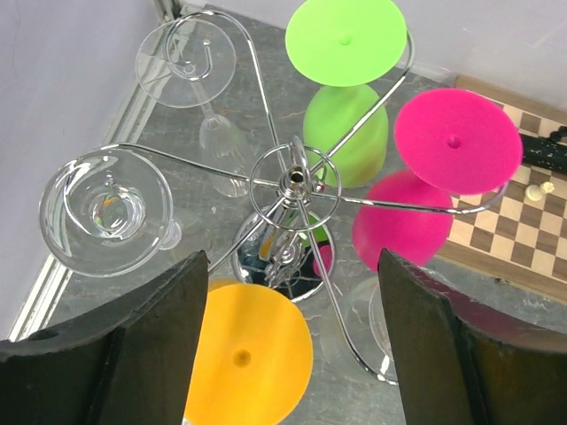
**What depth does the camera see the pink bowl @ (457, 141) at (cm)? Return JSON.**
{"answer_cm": 23.3}

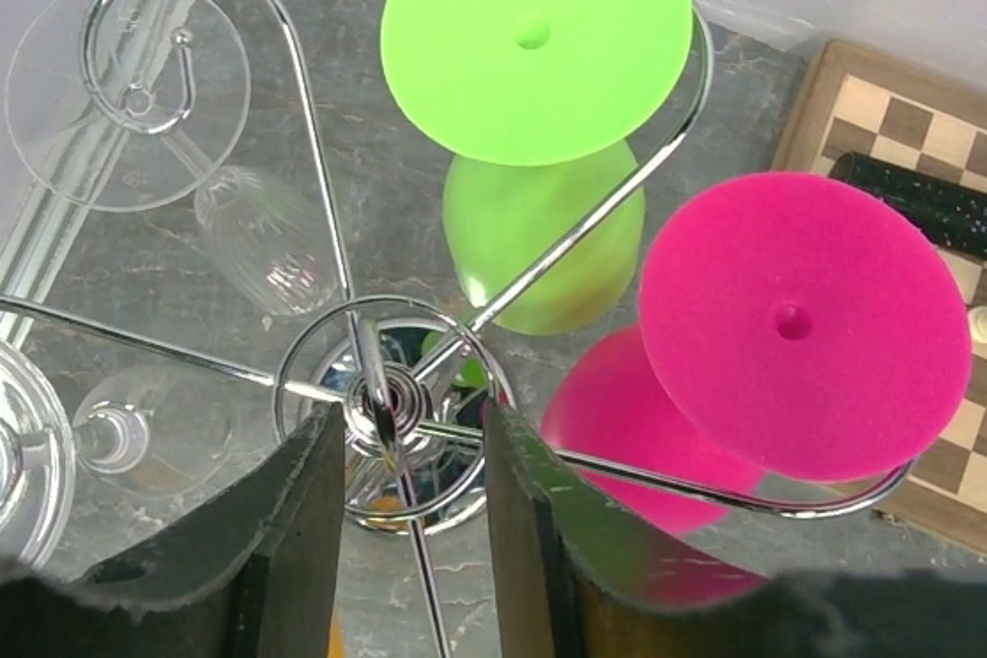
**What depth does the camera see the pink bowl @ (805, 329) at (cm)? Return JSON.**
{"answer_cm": 18.0}

